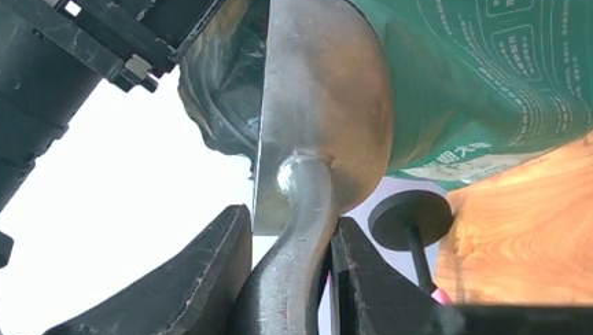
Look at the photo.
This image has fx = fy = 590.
<question>camera to pixel x=168, y=328 distance pls</question>
<answer>7.7 cm</answer>
<question>Pixel x=439, y=162 further away than pixel x=417, y=298? Write 1 for yes and 0 for no.</question>
<answer>1</answer>
<question>Which is closer to the camera if you compare pixel x=213, y=126 and pixel x=592, y=172?</question>
<answer>Pixel x=213, y=126</answer>
